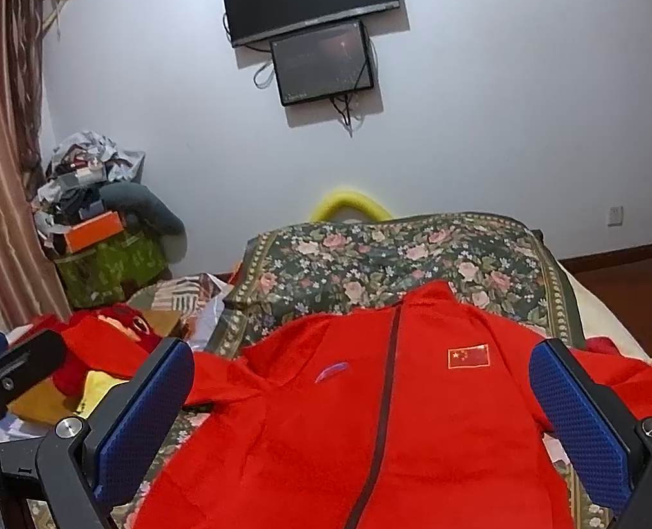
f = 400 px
By my estimate, point (154, 81) is 1669 mm from the camera.
Looking at point (572, 514) and point (504, 414), what sits nearer the lens is point (572, 514).
The Euclidean distance from point (408, 345) to point (572, 514) measures 346 mm.
Of point (546, 359) and point (408, 345), the one sitting further away is point (408, 345).
Along the camera's viewing axis, point (415, 383) is 504 mm out.
The distance from the camera to point (482, 428) is 403 mm.
The vector from point (482, 428) to point (504, 414) has a length of 34 mm.
